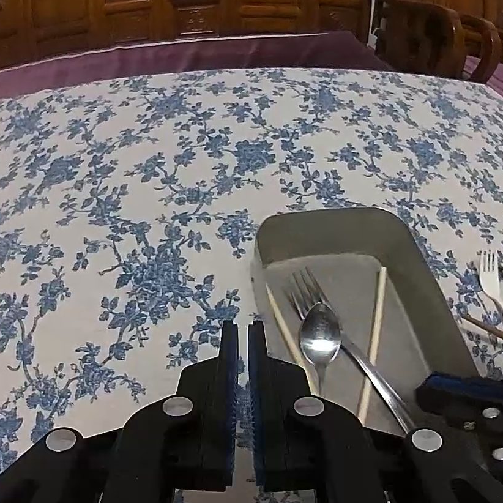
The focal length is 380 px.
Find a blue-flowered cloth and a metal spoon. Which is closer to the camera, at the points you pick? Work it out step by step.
Blue-flowered cloth: pixel (67, 257), depth ≈ 31.7 cm
Metal spoon: pixel (319, 337), depth ≈ 25.5 cm
Depths: 25.5 < 31.7
Closer to the camera: metal spoon
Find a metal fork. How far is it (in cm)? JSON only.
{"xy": [305, 293], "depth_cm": 29.5}
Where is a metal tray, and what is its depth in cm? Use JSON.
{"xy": [342, 246], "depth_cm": 31.4}
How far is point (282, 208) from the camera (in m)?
0.367
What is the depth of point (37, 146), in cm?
44.7
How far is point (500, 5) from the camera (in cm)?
108.2
